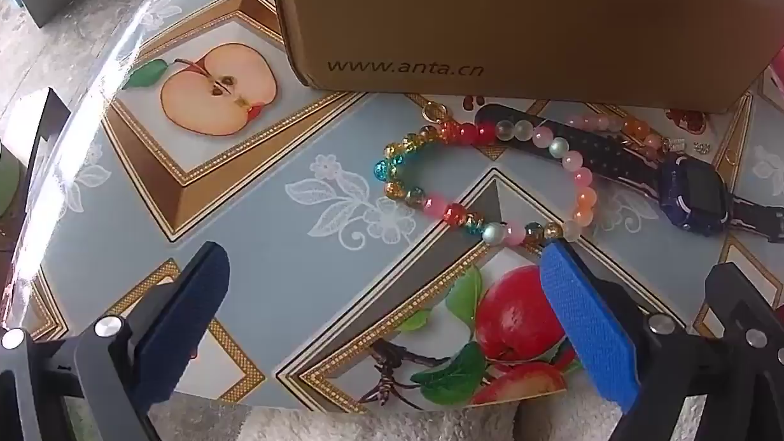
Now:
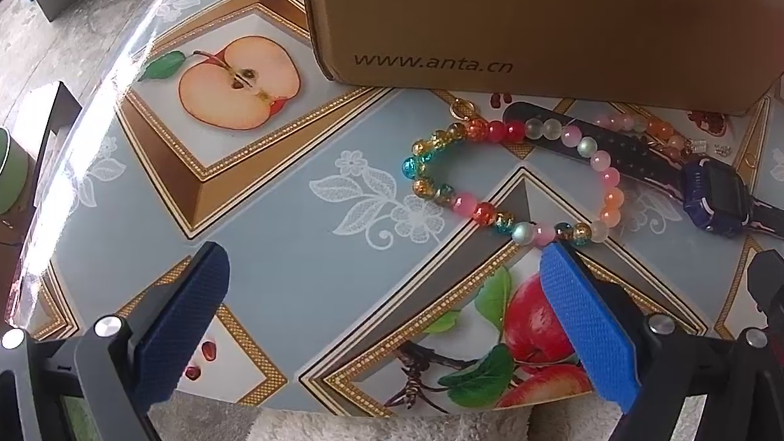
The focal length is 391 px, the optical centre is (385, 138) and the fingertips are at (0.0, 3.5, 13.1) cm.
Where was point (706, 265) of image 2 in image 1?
[684, 263]
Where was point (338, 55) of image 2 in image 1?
[312, 62]
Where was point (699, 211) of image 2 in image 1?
[676, 209]
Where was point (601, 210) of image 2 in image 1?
[573, 210]
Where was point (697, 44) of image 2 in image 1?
[672, 44]
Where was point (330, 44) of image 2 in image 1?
[303, 51]
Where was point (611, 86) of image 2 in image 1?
[587, 87]
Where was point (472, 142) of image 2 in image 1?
[443, 144]
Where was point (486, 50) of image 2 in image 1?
[457, 54]
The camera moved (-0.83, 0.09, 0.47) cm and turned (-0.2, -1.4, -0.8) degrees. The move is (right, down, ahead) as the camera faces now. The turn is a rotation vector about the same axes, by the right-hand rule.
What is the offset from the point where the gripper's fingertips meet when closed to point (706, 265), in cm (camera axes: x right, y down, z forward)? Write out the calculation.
Same point in image 1: (684, 263)
Lens distortion: too large to triangulate
Depth by eye ≈ 14.5 cm
Right of the camera ≈ 16.8 cm
Down from the camera ≈ 6.6 cm
From the fingertips = (right, down, depth) - fingertips = (16.8, 6.6, 14.5) - (0.0, 3.5, 13.1) = (16.8, 3.1, 1.4) cm
If I closed now, would that point be between the fingertips? no
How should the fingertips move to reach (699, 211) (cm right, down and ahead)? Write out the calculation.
Same point in image 1: (676, 209)
Lens distortion: too large to triangulate
Depth by eye ≈ 15.1 cm
Right of the camera ≈ 16.2 cm
Down from the camera ≈ 3.8 cm
From the fingertips = (right, down, depth) - fingertips = (16.2, 3.8, 15.1) - (0.0, 3.5, 13.1) = (16.2, 0.3, 2.0) cm
If I closed now, would that point be between the fingertips? no
